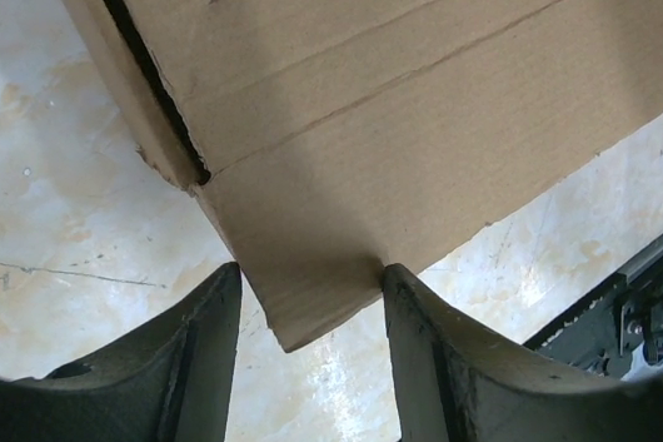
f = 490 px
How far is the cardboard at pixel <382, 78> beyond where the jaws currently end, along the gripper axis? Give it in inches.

That'd be 1.5 in.

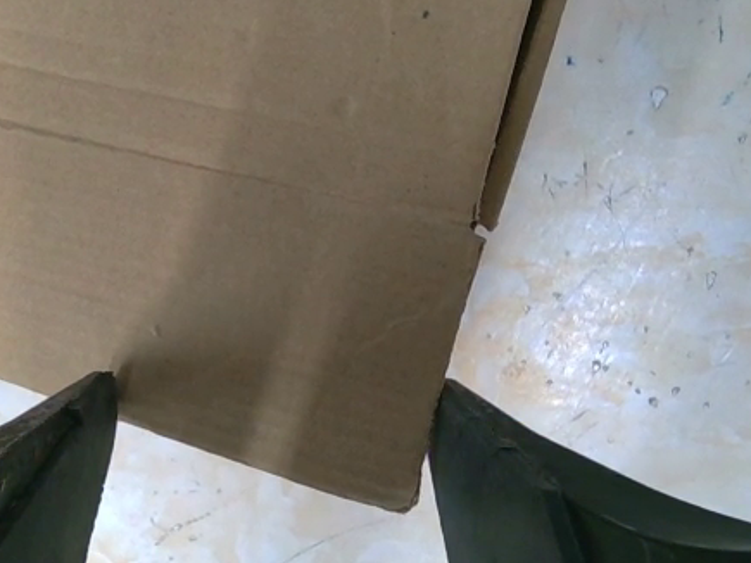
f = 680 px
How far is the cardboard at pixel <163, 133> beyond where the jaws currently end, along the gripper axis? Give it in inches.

That'd be 1.5 in.

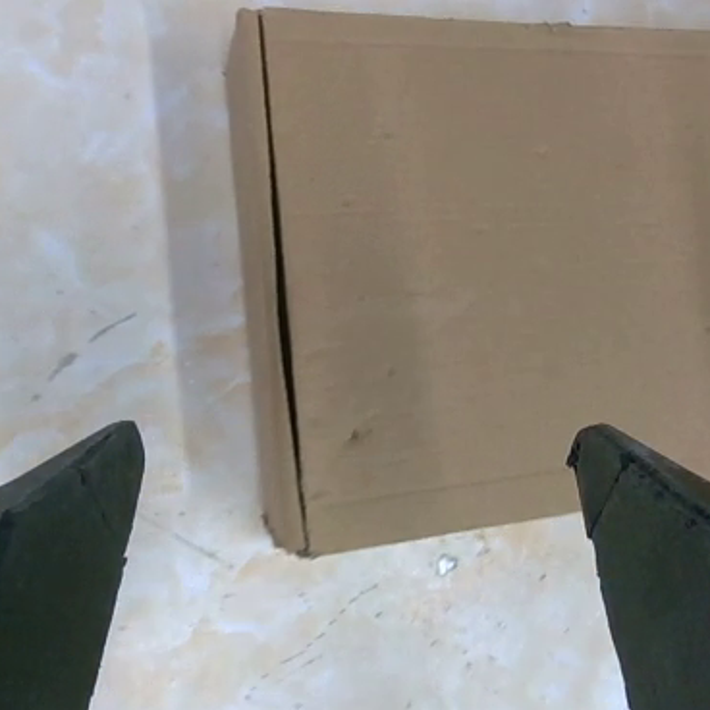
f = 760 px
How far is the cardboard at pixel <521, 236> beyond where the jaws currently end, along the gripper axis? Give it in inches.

That'd be 4.8 in.

